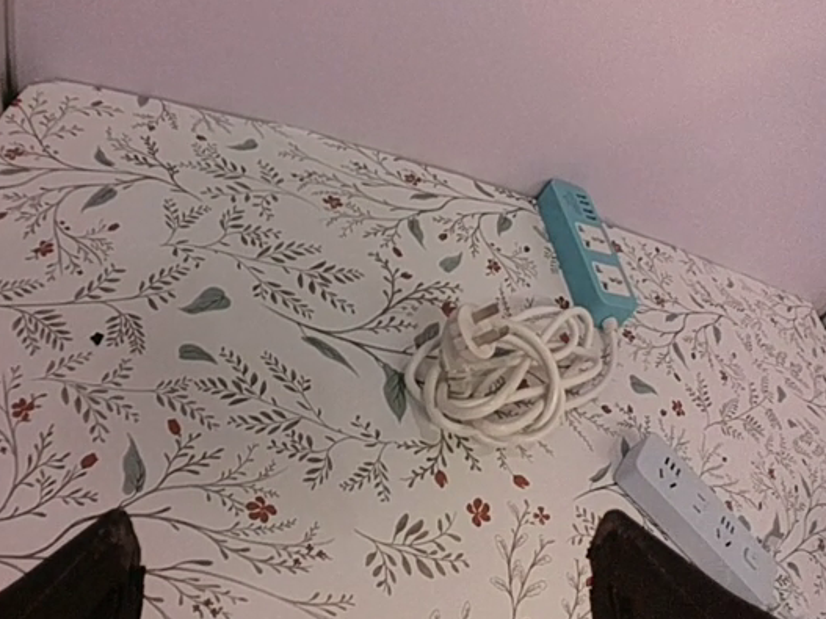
Forward distance along the gripper's pointing direction, fingertips to the teal power strip near 596,279, in cm? Round it.
Answer: 32
Does the teal power strip near 596,279 sit on the left-hand side of the gripper in this picture? (yes/no)
Answer: No
